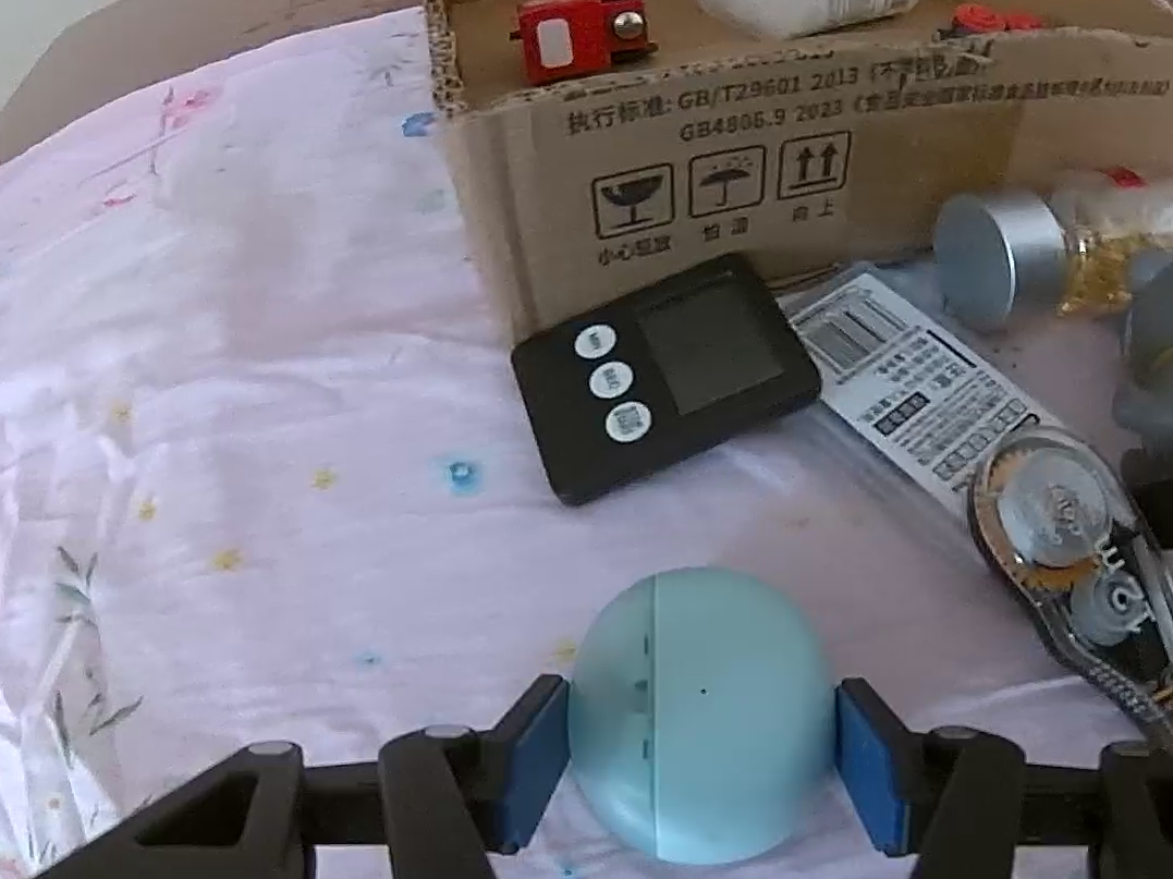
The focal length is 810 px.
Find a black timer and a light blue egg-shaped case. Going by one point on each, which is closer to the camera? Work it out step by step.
Black timer: pixel (666, 377), depth ≈ 19.4 cm
Light blue egg-shaped case: pixel (698, 707), depth ≈ 13.4 cm
Compare the depths: 13.4 < 19.4
Closer to the camera: light blue egg-shaped case
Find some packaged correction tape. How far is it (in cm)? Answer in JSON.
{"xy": [1061, 513], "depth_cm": 16.8}
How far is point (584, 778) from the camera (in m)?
0.136
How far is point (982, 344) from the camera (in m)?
0.222
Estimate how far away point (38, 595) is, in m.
0.166
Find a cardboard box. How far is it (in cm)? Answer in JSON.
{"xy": [822, 132], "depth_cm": 18.6}
